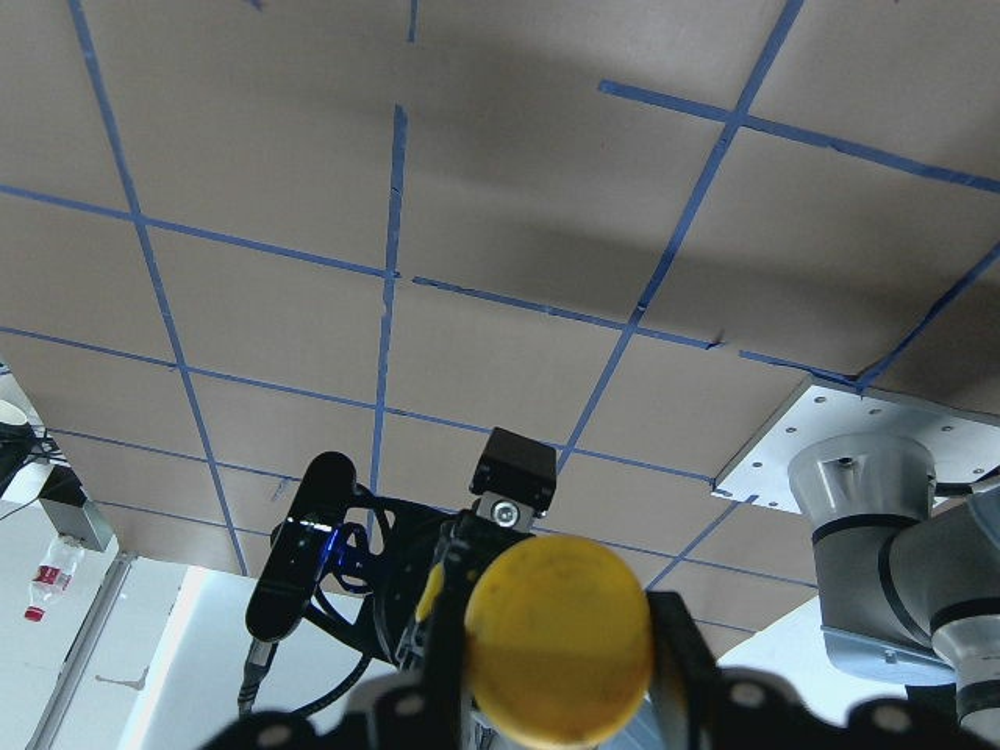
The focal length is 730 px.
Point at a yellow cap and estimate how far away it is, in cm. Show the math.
Location: (557, 616)
Endpoints: (466, 647), (650, 637)
Size in the image = √((650 − 466)² + (647 − 637)²) = 184 px
Real size ≈ 3.6 cm
Depth = focal length × real size / size in the image = 730 × 3.6 / 184 = 14.3 cm
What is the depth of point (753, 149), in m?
0.54
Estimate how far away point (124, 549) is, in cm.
141.8
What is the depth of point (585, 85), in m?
0.52
